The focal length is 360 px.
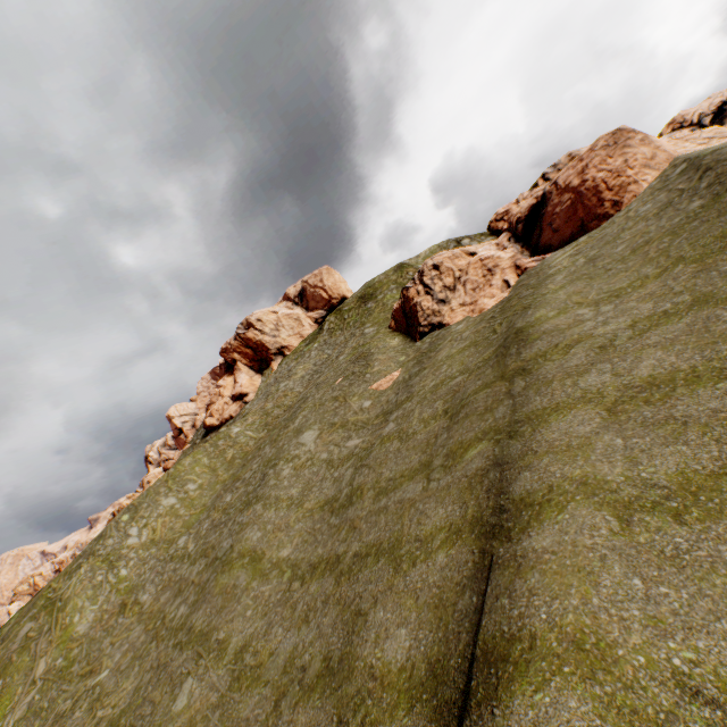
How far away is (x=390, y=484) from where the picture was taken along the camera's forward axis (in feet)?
47.3

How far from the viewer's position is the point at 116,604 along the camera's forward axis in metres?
22.0

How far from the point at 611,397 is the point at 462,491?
4560mm

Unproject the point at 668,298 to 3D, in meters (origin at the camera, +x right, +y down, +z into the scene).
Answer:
(9.33, -2.00, 11.12)

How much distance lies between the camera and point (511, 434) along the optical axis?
34.8 ft

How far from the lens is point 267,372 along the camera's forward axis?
202 feet

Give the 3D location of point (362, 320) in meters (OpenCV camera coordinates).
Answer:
(-0.08, -5.78, 49.34)

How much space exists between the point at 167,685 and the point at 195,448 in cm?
4884

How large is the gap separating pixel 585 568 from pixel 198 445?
61184 mm

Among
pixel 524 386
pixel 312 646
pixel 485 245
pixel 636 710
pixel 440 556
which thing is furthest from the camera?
pixel 485 245

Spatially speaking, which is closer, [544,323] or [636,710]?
[636,710]

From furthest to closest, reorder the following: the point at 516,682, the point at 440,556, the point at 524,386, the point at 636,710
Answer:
the point at 524,386, the point at 440,556, the point at 516,682, the point at 636,710

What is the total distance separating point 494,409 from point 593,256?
1152cm

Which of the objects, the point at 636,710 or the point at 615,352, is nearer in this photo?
the point at 636,710

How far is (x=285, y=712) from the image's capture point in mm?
8883

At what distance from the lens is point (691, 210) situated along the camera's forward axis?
14.4 metres

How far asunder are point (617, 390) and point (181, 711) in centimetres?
1650

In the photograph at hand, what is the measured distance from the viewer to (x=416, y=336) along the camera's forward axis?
3184cm

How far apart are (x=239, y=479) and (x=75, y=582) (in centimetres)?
1176

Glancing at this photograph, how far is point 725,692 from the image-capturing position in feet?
12.8

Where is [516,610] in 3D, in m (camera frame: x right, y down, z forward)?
(2.52, 4.07, 5.99)

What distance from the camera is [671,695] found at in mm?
4070

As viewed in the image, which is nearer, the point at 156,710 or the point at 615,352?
the point at 615,352
